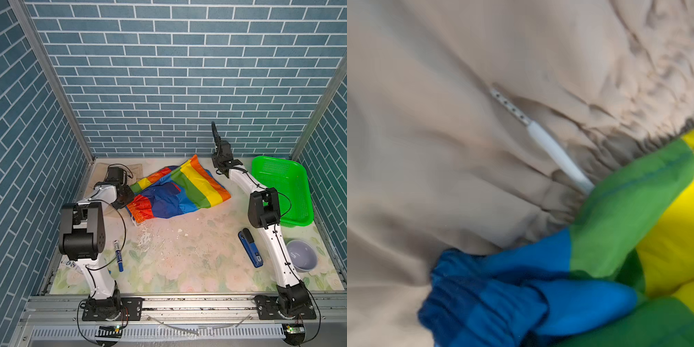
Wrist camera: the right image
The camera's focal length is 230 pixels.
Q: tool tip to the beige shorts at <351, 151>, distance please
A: Estimated at 8.7 cm.
